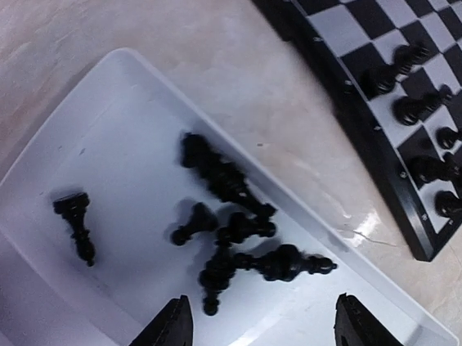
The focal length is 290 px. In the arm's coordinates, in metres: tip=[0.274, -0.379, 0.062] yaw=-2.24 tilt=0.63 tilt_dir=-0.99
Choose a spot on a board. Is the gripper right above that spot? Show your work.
Board: pixel (346, 20)
Going straight down, the gripper lands at: (240, 278)
Offset right in the image ~ 0.067 m
Offset up in the image ~ 0.151 m
Image right, in the arm's axes = (cos(yaw), sin(yaw)) = (cos(-2.24), sin(-2.24)) = (-0.620, -0.784)
Image up, in the arm's axes = (-sin(yaw), cos(yaw)) = (0.784, -0.620)
Move = offset right * image right + offset up * image up = 0.067 * (-0.620, -0.784) + 0.151 * (0.784, -0.620) = (0.077, -0.146) m
New position = tip + move = (0.274, -0.379) + (0.077, -0.146) = (0.351, -0.525) m
Length of the move = sqrt(0.077**2 + (-0.146)**2) = 0.165 m
Lined up (within 0.02 m)? 0.165 >= 0.02, so no
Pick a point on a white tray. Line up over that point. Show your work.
White tray: pixel (108, 143)
Going straight down, the gripper lands at: (240, 278)
Offset right in the image ~ -0.070 m
Offset up in the image ~ 0.071 m
Image right, in the arm's axes = (cos(yaw), sin(yaw)) = (cos(-2.24), sin(-2.24)) = (-0.620, -0.784)
Image up, in the arm's axes = (-sin(yaw), cos(yaw)) = (0.784, -0.620)
Move = offset right * image right + offset up * image up = -0.070 * (-0.620, -0.784) + 0.071 * (0.784, -0.620) = (0.099, 0.011) m
New position = tip + move = (0.274, -0.379) + (0.099, 0.011) = (0.373, -0.368) m
Length of the move = sqrt(0.099**2 + 0.011**2) = 0.100 m
Lined up before the move (within 0.02 m)? 0.100 >= 0.02, so no
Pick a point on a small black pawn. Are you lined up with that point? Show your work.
Small black pawn: pixel (72, 207)
Going straight down, the gripper lands at: (240, 278)
Offset right in the image ~ -0.088 m
Offset up in the image ~ 0.037 m
Image right, in the arm's axes = (cos(yaw), sin(yaw)) = (cos(-2.24), sin(-2.24)) = (-0.620, -0.784)
Image up, in the arm's axes = (-sin(yaw), cos(yaw)) = (0.784, -0.620)
Move = offset right * image right + offset up * image up = -0.088 * (-0.620, -0.784) + 0.037 * (0.784, -0.620) = (0.084, 0.046) m
New position = tip + move = (0.274, -0.379) + (0.084, 0.046) = (0.358, -0.333) m
Length of the move = sqrt(0.084**2 + 0.046**2) = 0.096 m
Lined up (within 0.02 m)? 0.096 >= 0.02, so no
